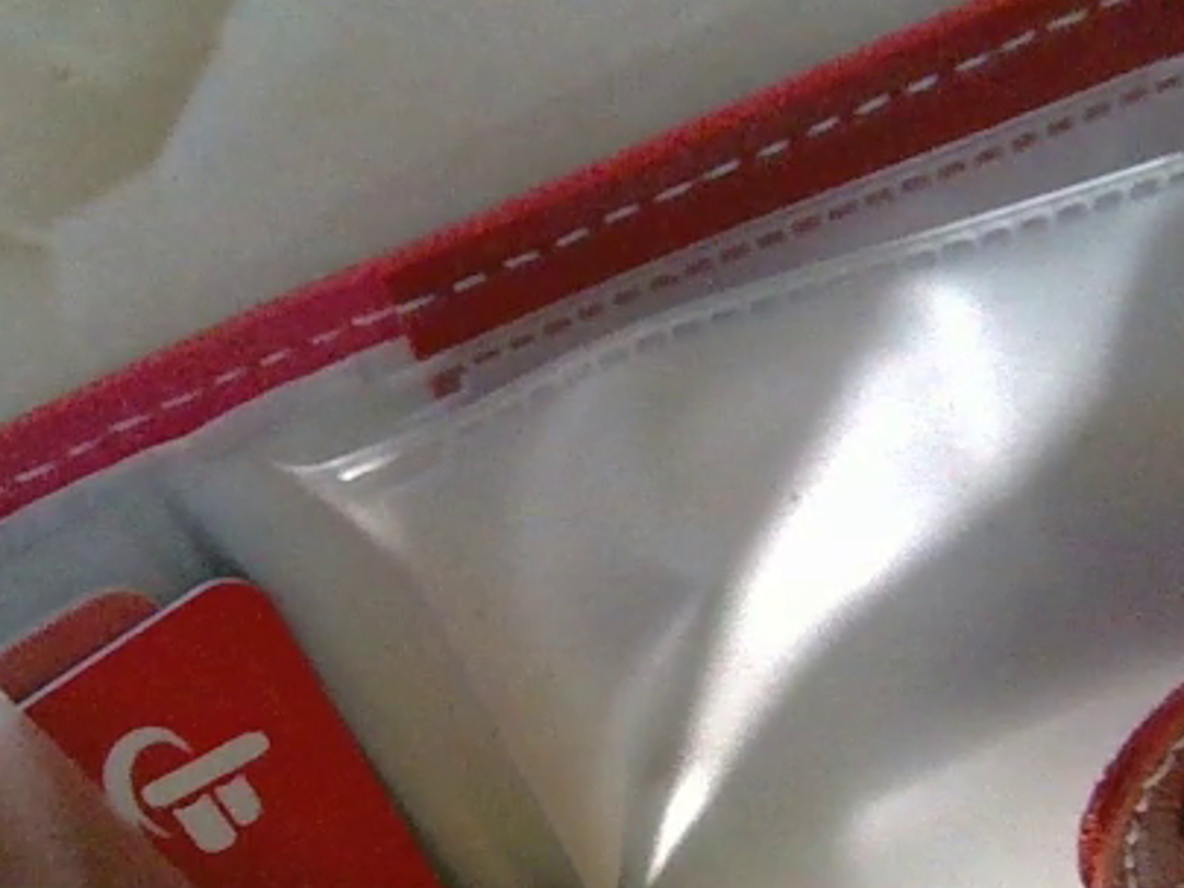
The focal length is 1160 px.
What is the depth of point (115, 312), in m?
0.06
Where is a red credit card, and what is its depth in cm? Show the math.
Pixel: (200, 722)
Endpoints: (177, 863), (356, 746)
Size in pixels = √((356 − 177)² + (863 − 746)²) = 214 px
Physical size ≈ 1.4 cm
Distance = focal length × physical size ÷ size in pixels = 1160 × 1.4 ÷ 214 = 7.6 cm
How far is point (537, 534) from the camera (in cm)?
7.6
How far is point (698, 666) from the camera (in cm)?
8.4
